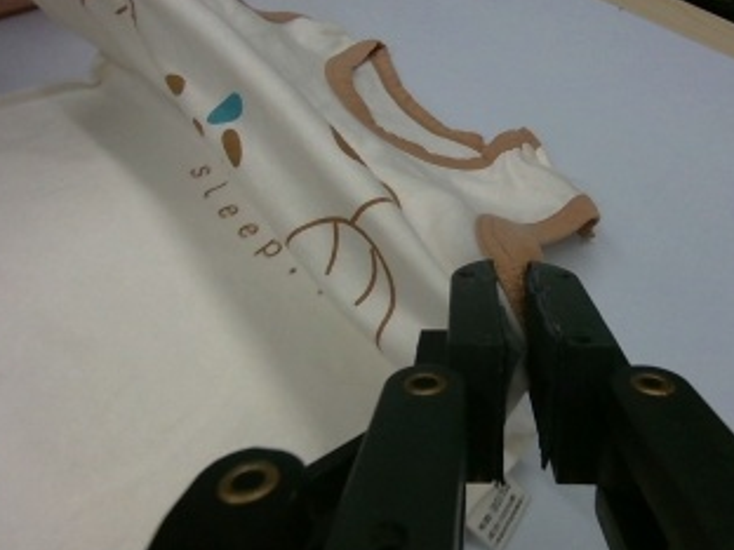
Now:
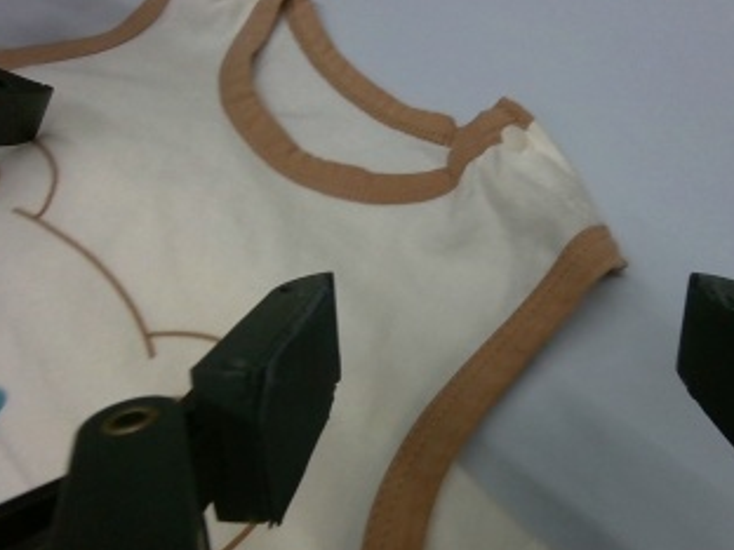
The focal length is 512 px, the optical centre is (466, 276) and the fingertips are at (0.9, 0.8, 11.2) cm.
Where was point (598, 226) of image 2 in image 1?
[582, 195]
